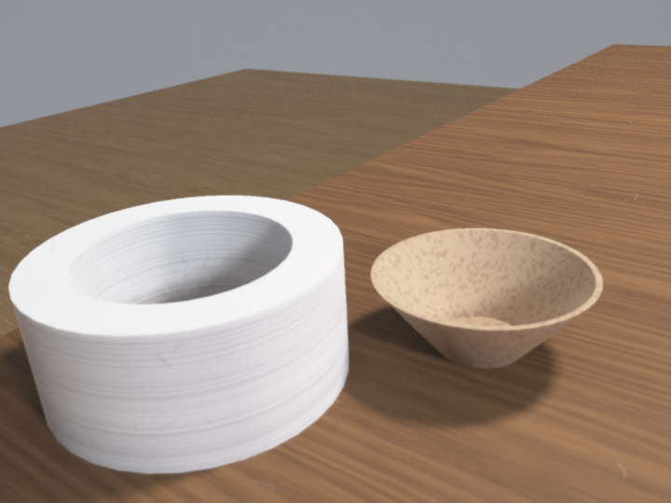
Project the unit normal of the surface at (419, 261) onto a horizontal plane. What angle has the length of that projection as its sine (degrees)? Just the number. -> 52
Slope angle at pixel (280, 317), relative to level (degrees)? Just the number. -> 90
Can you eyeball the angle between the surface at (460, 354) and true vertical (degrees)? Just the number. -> 39
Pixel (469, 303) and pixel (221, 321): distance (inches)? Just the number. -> 4.7
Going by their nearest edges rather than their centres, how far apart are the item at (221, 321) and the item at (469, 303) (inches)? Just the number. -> 0.4
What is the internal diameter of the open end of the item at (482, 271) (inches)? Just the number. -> 3.0
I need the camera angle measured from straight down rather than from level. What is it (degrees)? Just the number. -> 65
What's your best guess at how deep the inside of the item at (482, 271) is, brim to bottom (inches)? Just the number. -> 1.1
